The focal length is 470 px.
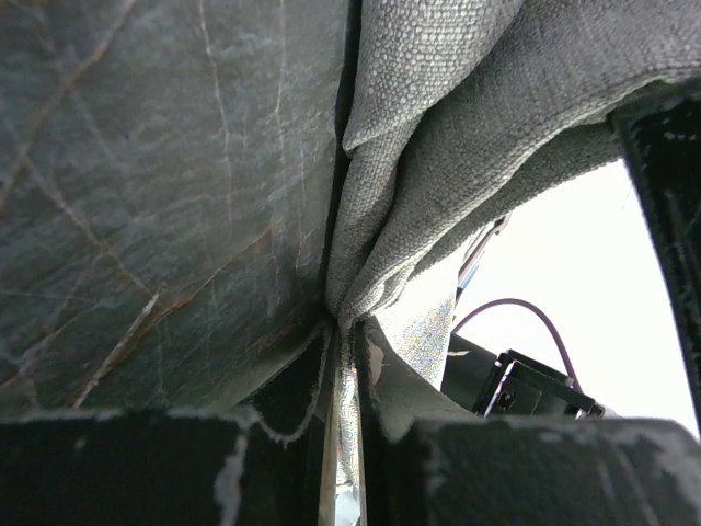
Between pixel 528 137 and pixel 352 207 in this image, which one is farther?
pixel 352 207

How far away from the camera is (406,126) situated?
3.82 inches

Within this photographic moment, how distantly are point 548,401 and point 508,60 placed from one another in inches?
13.93

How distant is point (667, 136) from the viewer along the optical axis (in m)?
0.064

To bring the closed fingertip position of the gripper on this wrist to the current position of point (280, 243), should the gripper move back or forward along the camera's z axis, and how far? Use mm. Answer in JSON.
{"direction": "back", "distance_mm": 50}

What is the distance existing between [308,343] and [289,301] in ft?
0.037

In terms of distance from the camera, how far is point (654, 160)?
0.066m

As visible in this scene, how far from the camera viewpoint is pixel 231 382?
0.108 meters

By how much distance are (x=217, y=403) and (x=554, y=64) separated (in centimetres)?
9.6

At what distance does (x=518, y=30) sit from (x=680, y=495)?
0.080 metres

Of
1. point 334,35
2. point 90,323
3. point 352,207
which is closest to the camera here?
point 90,323

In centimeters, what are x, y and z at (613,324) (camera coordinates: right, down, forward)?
(37.0, 8.7, 65.9)

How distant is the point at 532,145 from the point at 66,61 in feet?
0.238

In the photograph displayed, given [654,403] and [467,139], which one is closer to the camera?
[467,139]

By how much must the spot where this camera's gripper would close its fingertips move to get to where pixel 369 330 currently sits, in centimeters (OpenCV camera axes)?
(0.6, -0.1, -2.3)

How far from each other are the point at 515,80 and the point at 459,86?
1.2cm

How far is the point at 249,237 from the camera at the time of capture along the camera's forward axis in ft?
0.284

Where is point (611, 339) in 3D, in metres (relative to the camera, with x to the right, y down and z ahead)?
(0.369, 0.108, 0.664)

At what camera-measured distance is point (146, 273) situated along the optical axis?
66 millimetres

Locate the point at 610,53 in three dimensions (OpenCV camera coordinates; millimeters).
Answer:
(42, -34, 75)

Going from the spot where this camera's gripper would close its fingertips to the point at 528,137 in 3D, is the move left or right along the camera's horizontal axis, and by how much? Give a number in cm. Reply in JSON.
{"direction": "right", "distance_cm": 3.3}

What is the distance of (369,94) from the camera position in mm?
89

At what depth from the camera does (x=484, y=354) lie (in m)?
0.425

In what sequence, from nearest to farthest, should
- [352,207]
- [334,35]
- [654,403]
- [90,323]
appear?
[90,323]
[334,35]
[352,207]
[654,403]

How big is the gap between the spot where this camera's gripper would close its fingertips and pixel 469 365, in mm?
298

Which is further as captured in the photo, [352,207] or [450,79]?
[352,207]

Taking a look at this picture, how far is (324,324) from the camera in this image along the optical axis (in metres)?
0.131
